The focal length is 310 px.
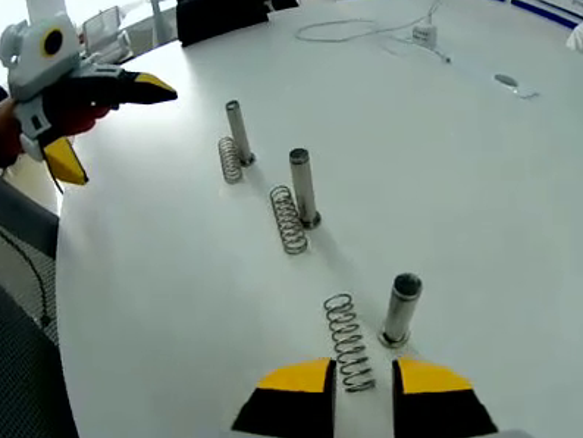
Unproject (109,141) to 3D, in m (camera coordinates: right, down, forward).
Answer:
(-0.253, -0.099, 0.359)

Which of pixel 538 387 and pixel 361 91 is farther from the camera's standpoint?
pixel 361 91

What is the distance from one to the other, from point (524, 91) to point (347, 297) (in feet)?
1.30

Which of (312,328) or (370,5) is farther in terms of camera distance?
(370,5)

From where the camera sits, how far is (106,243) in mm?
234

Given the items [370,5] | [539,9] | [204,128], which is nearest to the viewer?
[204,128]

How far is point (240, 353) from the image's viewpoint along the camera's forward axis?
0.524ft

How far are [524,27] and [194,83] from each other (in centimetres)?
96.5

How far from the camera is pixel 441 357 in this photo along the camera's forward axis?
0.14 meters

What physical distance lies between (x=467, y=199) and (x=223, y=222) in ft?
0.60

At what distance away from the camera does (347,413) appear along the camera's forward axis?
0.13 m

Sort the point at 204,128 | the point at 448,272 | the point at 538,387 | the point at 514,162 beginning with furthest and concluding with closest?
the point at 204,128 → the point at 514,162 → the point at 448,272 → the point at 538,387

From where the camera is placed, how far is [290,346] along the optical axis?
6.25 inches

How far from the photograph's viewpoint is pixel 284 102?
13.37 inches

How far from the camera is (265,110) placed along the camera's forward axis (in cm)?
33.1

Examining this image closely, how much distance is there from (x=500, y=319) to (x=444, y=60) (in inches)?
16.34

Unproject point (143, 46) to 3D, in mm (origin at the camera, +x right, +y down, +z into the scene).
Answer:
(-1200, -1246, 1885)

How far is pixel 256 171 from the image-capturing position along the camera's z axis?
26.0cm

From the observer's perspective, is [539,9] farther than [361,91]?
Yes

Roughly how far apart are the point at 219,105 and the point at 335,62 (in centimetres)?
18.3

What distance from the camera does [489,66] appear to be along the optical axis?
37.7 centimetres

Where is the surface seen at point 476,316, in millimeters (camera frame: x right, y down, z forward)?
(102, 57, 147)

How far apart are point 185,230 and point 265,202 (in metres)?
0.07
